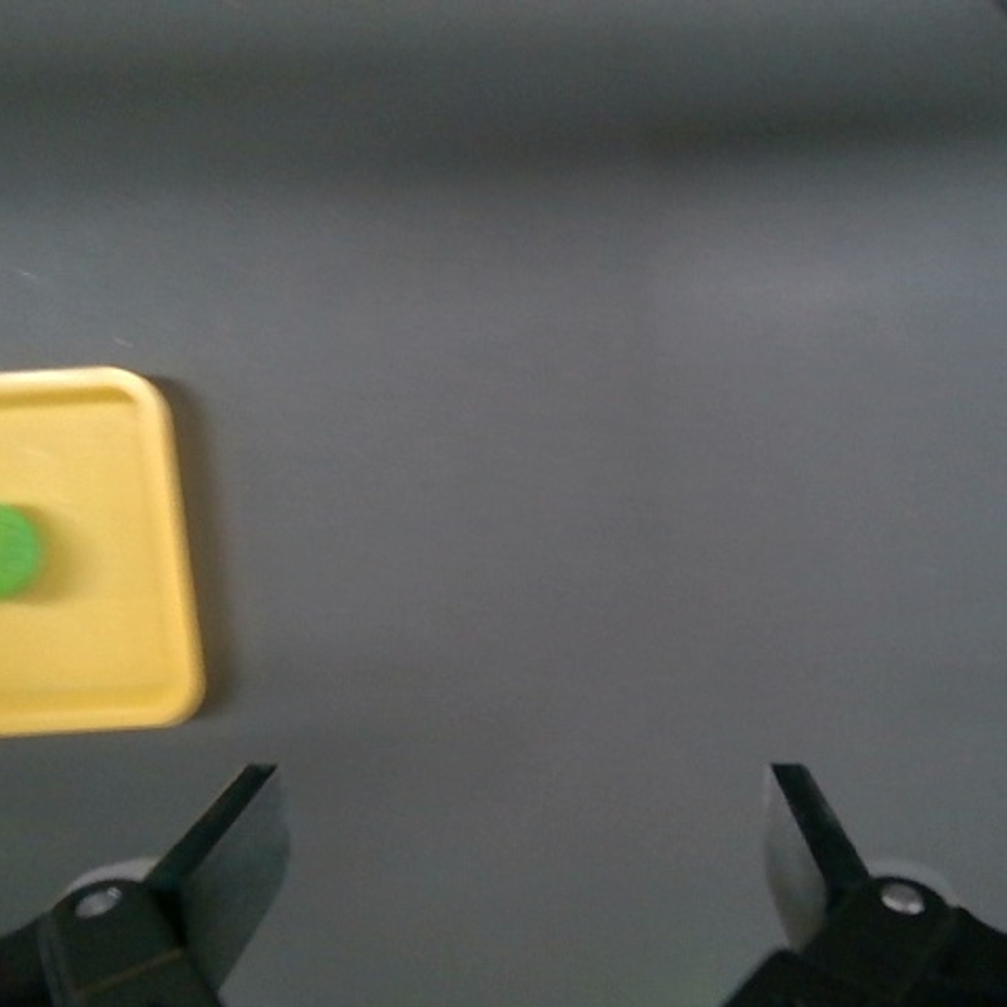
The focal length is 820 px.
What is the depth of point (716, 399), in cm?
59.9
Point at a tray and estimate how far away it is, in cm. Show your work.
Position in the image: (93, 651)
Opposite edges: (24, 372), (46, 730)
Size in pixels = sqrt((46 - 24)^2 + (730 - 372)^2) = 359 px
Actual size ≈ 26.8 cm
Depth = focal length * actual size / size in pixels = 820 * 26.8 / 359 = 61.2 cm
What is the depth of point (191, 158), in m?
0.573
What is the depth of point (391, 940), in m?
0.655
